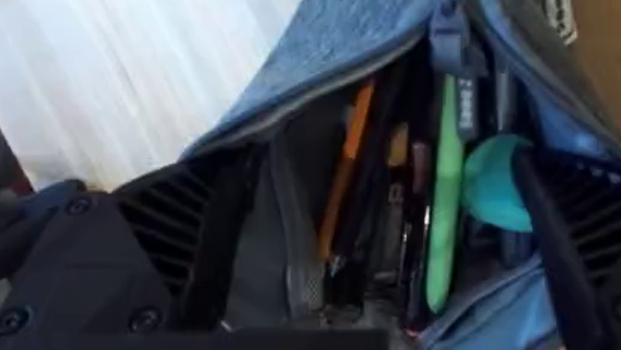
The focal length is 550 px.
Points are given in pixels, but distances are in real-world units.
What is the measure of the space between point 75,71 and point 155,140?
0.063m

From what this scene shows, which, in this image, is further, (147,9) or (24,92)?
(24,92)

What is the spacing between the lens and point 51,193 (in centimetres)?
35.4

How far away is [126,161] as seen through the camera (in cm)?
33.8

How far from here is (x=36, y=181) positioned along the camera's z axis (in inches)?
14.70

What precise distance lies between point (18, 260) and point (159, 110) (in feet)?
0.364

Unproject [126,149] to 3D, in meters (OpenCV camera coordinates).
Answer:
(-0.105, -0.016, 0.336)

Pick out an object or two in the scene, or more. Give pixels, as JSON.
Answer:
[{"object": "green pen", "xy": [444, 191]}]

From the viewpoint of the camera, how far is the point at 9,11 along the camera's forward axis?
33.9cm

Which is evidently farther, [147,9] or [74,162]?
[74,162]

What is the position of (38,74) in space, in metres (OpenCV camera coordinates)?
(-0.160, -0.060, 0.346)

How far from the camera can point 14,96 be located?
0.359 metres

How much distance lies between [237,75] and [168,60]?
0.139ft

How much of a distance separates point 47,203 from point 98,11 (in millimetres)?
120

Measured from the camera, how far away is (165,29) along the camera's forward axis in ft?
0.979

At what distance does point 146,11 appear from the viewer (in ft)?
0.984

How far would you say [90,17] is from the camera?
31.6cm
